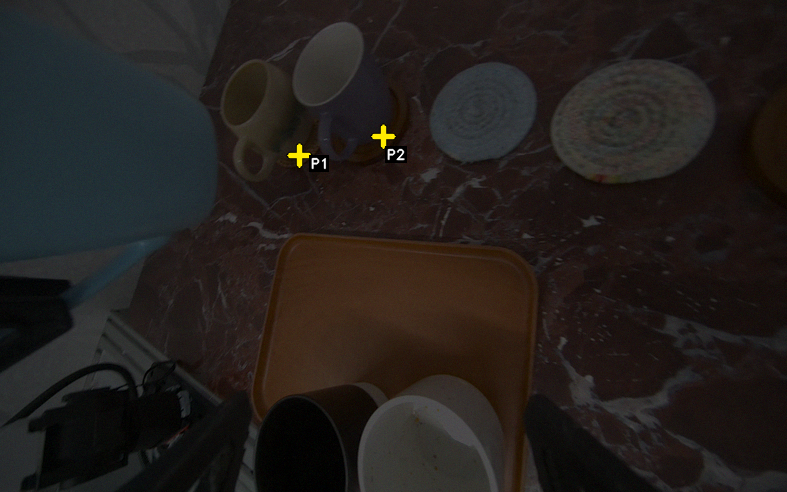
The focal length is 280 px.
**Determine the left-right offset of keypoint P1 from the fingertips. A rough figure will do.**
116 millimeters to the left, roughly.

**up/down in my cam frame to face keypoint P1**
Up, in the camera frame.

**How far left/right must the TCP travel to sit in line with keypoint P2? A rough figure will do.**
For keypoint P2: 5 millimeters to the right.

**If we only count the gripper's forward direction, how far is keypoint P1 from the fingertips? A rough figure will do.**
Close to 358 millimeters.

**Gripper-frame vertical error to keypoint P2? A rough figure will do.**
49 millimeters up in the wrist view.

